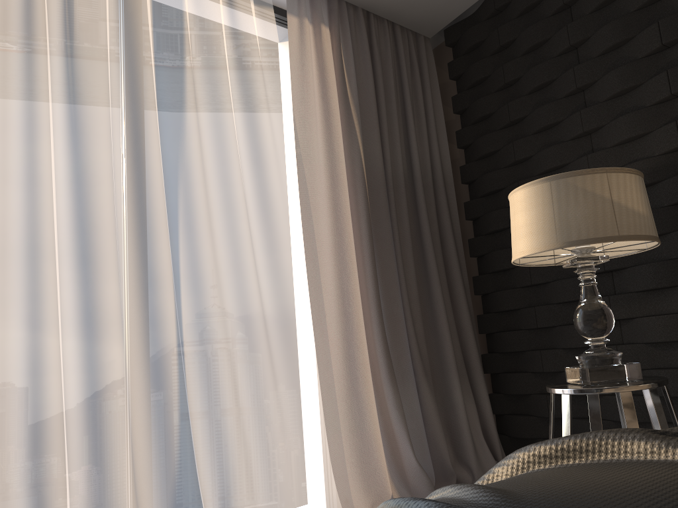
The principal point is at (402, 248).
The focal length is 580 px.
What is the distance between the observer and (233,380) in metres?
2.16

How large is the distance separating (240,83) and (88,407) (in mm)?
1394

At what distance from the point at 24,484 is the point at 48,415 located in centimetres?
21

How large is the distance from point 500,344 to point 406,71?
59.4 inches

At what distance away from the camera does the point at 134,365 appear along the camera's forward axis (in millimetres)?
1985

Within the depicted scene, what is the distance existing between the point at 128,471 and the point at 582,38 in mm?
2381

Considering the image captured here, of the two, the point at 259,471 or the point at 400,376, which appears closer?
the point at 259,471

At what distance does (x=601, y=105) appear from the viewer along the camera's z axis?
7.95 feet

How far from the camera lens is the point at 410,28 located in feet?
10.6

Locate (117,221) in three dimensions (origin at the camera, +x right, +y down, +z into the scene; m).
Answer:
(-0.99, -0.09, 2.02)

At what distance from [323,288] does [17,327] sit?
1.12 m

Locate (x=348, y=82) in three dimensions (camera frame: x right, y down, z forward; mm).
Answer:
(-261, -799, 2803)

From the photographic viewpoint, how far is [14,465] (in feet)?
5.50

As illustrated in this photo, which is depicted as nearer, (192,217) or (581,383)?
(581,383)

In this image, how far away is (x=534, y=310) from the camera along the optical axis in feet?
8.78

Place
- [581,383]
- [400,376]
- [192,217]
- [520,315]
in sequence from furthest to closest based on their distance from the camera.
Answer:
[520,315], [400,376], [192,217], [581,383]

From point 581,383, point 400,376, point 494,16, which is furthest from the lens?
point 494,16

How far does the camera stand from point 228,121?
2.34 m

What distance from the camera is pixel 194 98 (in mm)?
2252

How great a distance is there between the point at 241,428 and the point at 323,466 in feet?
1.39

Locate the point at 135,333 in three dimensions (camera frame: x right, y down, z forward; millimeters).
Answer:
(-923, 295, 2007)

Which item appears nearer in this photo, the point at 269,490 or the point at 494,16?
the point at 269,490

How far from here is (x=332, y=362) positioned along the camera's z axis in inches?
97.3
